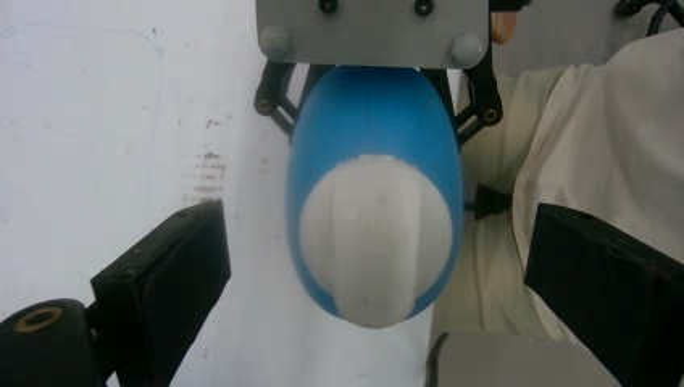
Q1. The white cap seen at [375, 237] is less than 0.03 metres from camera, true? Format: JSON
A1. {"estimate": false}

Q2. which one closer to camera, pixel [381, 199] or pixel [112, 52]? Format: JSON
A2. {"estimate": "pixel [381, 199]"}

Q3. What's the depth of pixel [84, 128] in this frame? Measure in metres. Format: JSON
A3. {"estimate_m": 0.369}

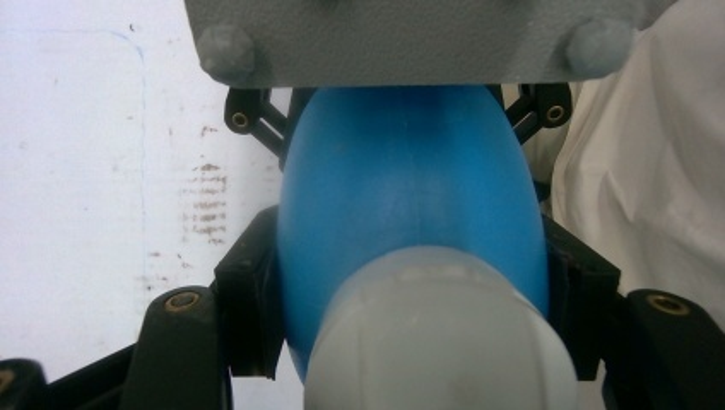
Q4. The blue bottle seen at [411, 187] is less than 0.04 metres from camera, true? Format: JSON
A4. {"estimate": false}

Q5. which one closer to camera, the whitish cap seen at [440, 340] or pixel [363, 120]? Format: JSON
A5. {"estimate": "whitish cap seen at [440, 340]"}

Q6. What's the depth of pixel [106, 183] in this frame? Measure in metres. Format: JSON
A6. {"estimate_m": 0.345}

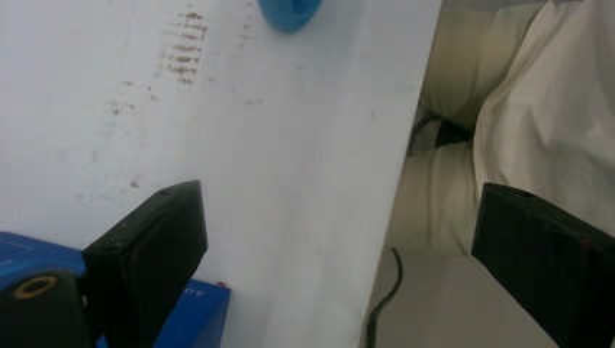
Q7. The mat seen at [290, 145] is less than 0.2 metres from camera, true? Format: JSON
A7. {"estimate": false}

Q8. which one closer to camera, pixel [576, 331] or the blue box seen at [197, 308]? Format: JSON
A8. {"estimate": "pixel [576, 331]"}

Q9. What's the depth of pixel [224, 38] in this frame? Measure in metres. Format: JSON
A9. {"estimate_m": 0.322}

